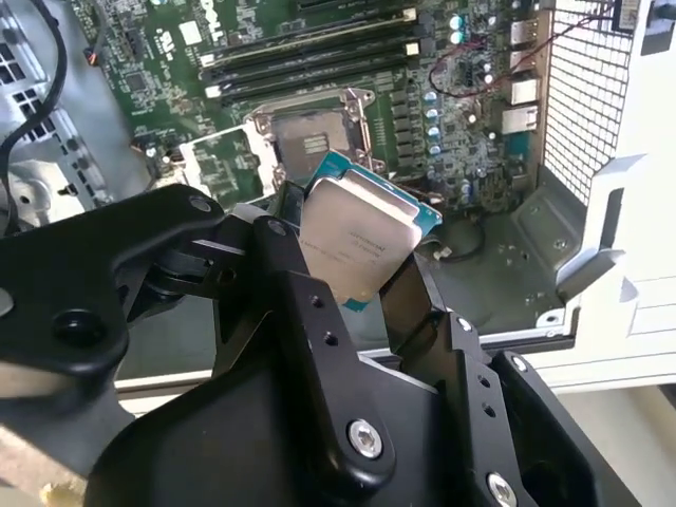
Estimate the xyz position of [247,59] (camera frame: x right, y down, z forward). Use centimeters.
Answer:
(-6.4, -13.8, 29.6)

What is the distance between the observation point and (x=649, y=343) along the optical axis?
9.55 inches

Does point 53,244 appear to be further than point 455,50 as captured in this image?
No

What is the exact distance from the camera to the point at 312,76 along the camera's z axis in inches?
11.92

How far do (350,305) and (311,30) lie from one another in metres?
0.215

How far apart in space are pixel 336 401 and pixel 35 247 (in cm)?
5.5

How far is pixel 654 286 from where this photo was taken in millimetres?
229

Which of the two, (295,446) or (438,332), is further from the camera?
(438,332)

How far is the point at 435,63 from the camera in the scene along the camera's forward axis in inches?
11.69

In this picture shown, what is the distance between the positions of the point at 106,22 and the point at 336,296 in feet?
0.876

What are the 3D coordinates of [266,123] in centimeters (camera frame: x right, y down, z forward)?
(-5.4, -10.0, 32.0)

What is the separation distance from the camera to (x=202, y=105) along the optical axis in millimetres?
318

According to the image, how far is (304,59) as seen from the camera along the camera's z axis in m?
0.296

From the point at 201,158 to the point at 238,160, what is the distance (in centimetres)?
3.1

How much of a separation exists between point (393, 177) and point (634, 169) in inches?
7.02

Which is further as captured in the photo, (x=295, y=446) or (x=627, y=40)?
(x=627, y=40)

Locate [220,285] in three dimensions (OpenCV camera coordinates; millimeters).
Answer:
(-29, 8, 105)

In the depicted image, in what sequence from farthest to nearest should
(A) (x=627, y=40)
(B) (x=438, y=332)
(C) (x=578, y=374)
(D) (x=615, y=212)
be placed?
(C) (x=578, y=374) > (D) (x=615, y=212) > (A) (x=627, y=40) > (B) (x=438, y=332)

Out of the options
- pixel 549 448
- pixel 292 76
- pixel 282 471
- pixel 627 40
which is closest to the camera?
pixel 282 471

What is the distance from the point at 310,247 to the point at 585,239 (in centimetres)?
16.2

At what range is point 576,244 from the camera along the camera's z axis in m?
0.239

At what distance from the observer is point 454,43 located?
0.286 meters

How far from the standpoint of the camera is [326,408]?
2.54 inches
